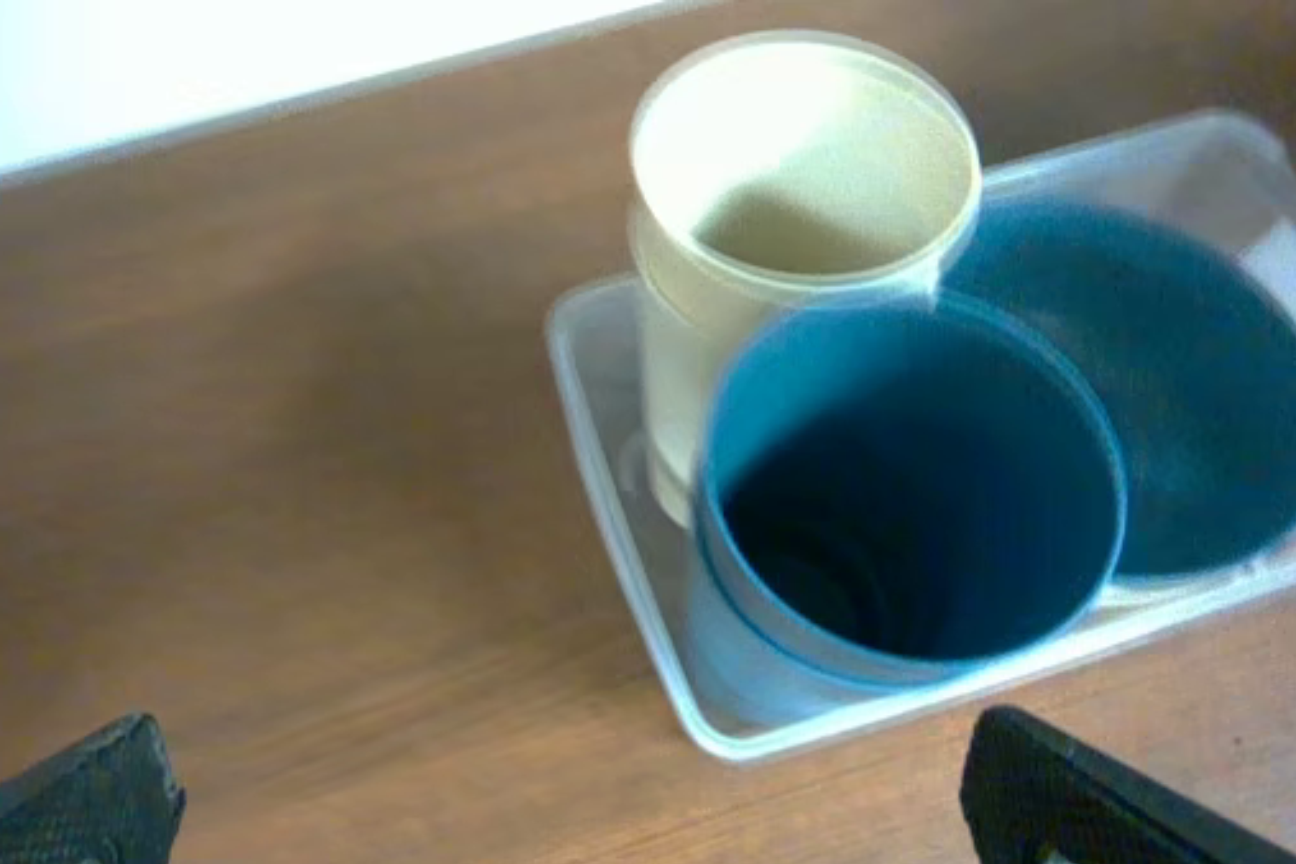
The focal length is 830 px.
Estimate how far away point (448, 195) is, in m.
0.495
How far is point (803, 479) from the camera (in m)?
0.300
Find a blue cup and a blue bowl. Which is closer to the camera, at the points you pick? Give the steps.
Blue cup: at (913, 484), depth ≈ 26.5 cm
Blue bowl: at (1192, 356), depth ≈ 34.7 cm
Comparison: 26.5 < 34.7
Closer: blue cup
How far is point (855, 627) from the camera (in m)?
0.339
